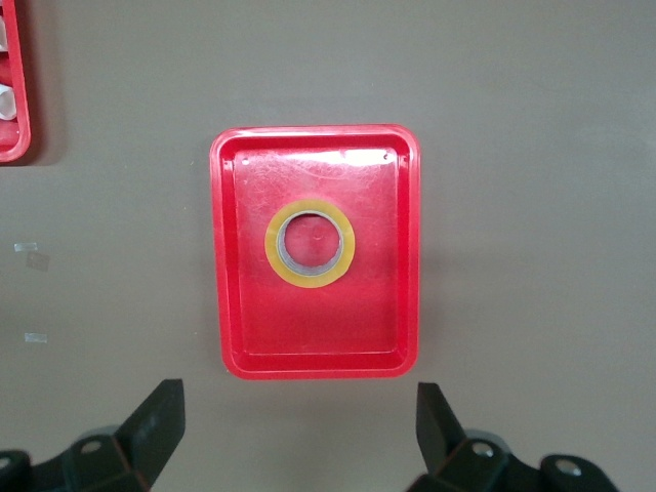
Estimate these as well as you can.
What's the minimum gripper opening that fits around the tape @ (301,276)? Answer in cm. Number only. 11.2
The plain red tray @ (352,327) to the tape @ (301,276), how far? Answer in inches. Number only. 4.6
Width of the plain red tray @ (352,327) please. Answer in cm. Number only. 26.2
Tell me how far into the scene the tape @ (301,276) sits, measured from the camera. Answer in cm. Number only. 49.5
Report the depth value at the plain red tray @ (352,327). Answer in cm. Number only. 55.6
